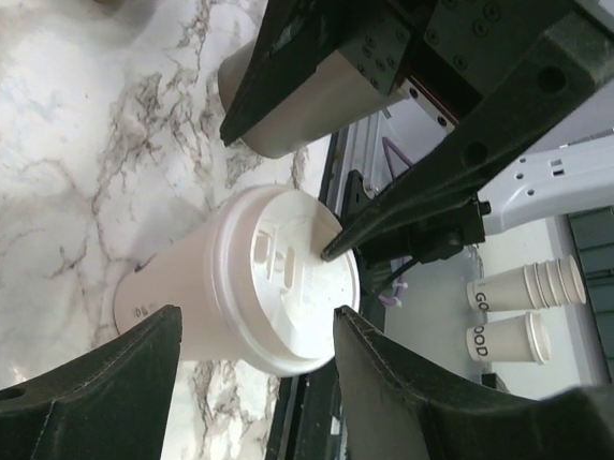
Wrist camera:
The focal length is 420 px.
Operator: gripper has to go right for the lid at x=300, y=288?
a. No
b. Yes
Robot: b
Operator: How far is the lid at x=300, y=288 beyond where the jaws currently end, along the gripper axis?
a. 2.9 centimeters
b. 1.4 centimeters
Robot: a
